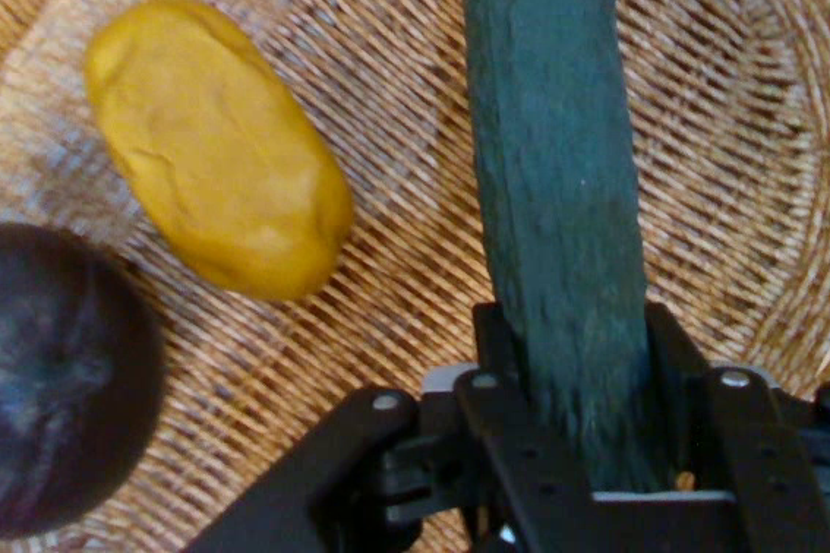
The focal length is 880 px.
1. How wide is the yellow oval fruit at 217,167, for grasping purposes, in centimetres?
Approximately 4.8 cm.
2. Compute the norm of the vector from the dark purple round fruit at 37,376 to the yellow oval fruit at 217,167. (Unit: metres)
Around 0.066 m.
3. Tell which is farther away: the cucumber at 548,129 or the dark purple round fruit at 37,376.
The dark purple round fruit.
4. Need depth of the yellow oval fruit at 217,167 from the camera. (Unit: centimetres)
22.7 cm or so.
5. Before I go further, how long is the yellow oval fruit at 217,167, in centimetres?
About 9.1 cm, I think.
